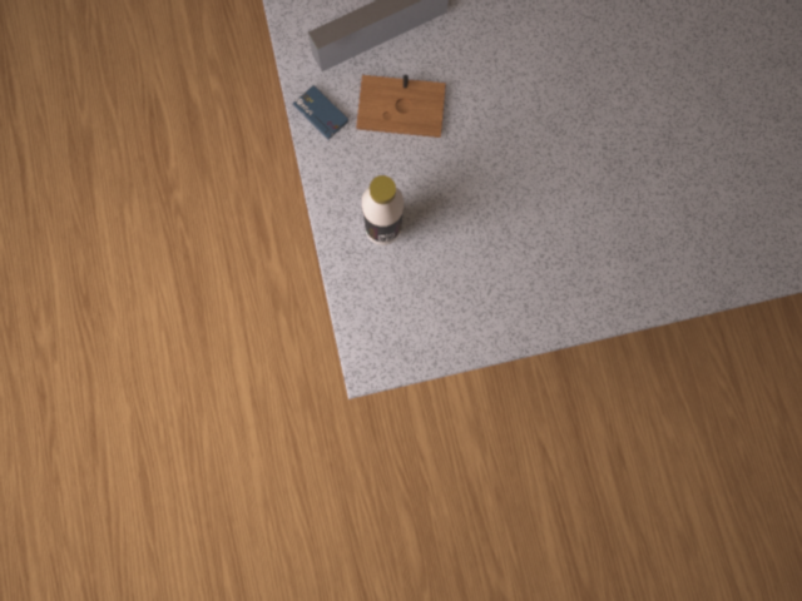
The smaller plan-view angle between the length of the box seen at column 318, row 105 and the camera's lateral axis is 46 deg.
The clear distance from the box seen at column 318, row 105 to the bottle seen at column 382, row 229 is 125 millimetres.
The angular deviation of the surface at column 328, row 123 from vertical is 90 deg.
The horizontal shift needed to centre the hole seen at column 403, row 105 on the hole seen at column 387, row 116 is 28 millimetres.
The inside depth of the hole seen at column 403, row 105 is 6 millimetres.
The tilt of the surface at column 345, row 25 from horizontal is 0 deg.
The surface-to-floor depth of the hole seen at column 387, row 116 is 4 millimetres.
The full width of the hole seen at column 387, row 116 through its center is 14 millimetres.
